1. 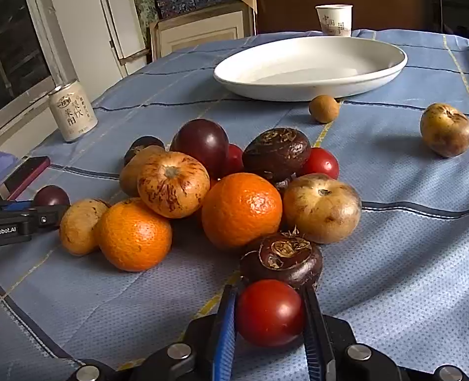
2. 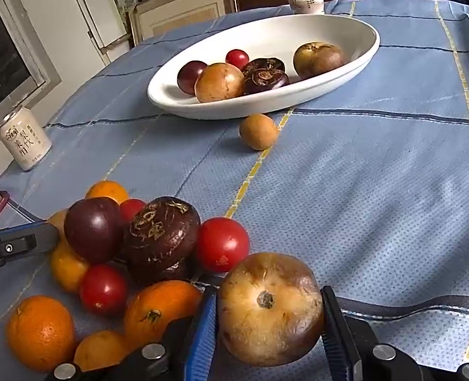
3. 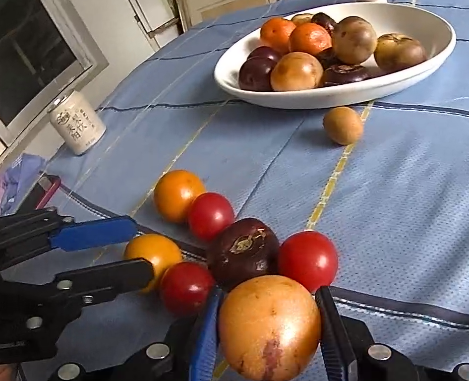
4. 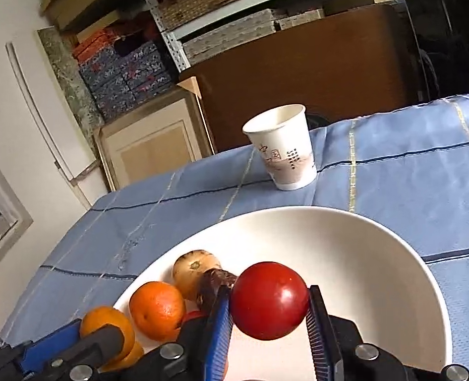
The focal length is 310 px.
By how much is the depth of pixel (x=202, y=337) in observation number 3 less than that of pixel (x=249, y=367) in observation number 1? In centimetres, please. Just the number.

2.3

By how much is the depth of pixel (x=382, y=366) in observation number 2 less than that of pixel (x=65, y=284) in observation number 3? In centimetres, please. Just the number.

6.7

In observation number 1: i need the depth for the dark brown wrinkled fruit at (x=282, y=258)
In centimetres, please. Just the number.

14.1

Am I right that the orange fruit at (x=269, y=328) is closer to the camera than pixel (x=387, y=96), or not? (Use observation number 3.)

yes

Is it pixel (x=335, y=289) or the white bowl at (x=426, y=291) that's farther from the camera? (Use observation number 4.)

pixel (x=335, y=289)

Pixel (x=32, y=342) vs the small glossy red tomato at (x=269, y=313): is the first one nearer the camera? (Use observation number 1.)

no

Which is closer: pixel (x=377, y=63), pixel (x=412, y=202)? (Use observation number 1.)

pixel (x=412, y=202)

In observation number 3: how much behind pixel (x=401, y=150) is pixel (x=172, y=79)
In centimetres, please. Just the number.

28.6

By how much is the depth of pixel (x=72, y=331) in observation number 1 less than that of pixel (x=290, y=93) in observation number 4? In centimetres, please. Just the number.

97.5

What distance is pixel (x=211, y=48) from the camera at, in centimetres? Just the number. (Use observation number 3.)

51.7

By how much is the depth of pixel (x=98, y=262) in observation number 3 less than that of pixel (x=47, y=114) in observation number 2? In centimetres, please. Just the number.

101.6

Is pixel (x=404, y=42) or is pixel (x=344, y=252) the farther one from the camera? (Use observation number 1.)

pixel (x=404, y=42)

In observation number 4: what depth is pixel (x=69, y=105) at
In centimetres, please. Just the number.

140.7

